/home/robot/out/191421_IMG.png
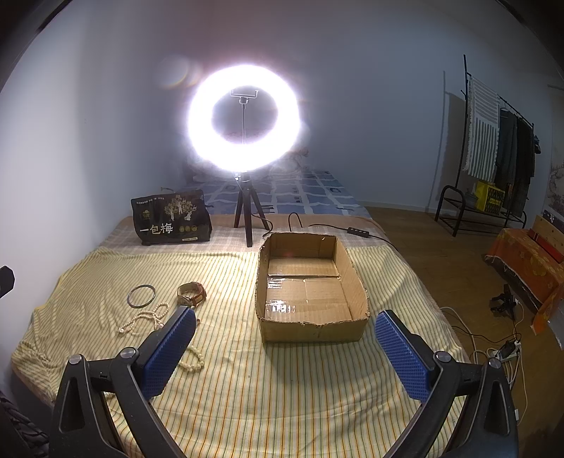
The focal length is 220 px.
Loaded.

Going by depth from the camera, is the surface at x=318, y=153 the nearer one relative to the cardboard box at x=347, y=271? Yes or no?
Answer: no
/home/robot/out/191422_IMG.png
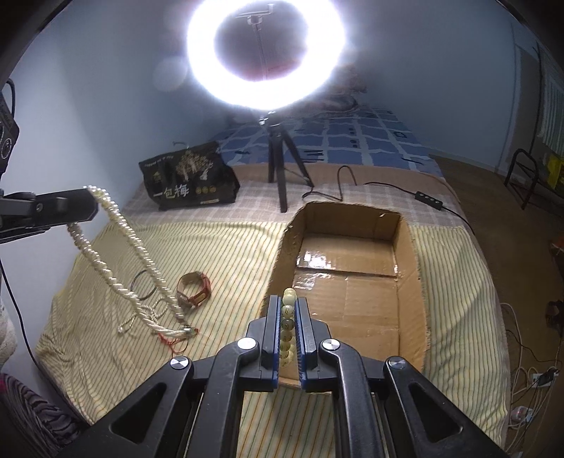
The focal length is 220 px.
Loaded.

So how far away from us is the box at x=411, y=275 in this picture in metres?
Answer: 0.244
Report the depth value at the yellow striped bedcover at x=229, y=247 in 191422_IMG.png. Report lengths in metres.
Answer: 0.380
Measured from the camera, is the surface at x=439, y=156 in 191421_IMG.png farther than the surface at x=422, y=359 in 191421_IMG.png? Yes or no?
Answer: yes
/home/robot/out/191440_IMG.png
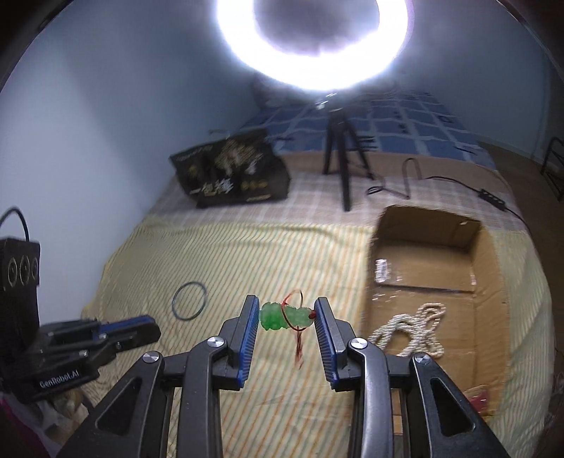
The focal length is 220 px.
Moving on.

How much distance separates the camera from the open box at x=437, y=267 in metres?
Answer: 0.245
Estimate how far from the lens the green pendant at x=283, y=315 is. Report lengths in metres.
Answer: 0.130
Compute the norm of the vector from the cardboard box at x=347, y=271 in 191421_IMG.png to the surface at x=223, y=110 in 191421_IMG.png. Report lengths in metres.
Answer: 0.482
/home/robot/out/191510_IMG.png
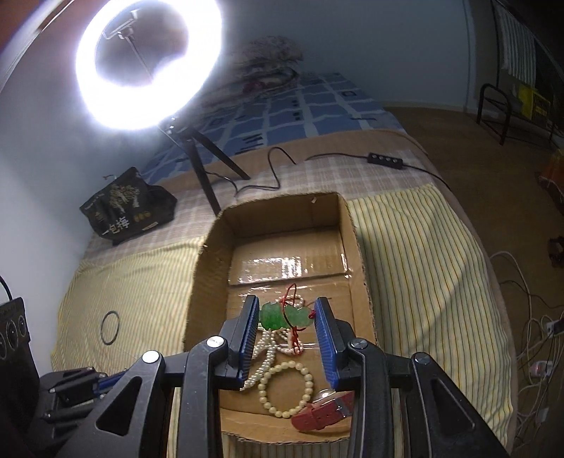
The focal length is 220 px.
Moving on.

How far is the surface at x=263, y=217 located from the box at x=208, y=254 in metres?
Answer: 0.089
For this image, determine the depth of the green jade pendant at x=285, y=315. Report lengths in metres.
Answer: 0.128
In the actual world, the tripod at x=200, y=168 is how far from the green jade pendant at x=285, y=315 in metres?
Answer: 0.318
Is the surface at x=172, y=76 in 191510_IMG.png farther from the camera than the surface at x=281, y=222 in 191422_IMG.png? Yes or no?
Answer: no
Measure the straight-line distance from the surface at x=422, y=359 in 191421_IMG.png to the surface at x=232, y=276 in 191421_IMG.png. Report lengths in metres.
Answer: 0.435
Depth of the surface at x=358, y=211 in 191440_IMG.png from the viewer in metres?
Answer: 0.361
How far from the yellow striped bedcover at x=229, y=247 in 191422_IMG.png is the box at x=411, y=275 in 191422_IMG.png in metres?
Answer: 0.297
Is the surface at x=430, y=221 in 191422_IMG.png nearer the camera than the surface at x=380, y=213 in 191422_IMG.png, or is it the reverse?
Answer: surface at x=380, y=213 in 191422_IMG.png
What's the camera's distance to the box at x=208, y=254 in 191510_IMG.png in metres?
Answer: 0.258
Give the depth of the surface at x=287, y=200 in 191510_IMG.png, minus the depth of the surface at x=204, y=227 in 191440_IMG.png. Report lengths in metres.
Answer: -0.148
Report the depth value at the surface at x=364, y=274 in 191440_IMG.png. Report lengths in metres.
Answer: 0.279
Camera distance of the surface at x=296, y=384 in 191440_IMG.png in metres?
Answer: 0.211
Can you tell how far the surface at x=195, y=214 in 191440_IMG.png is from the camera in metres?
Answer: 0.471
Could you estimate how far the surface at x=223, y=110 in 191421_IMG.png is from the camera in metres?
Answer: 0.454
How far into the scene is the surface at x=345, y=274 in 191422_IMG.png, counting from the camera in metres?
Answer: 0.306
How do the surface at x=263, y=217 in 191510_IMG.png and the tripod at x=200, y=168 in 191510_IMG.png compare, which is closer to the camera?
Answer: surface at x=263, y=217 in 191510_IMG.png
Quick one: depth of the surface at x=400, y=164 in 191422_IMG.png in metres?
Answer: 0.570
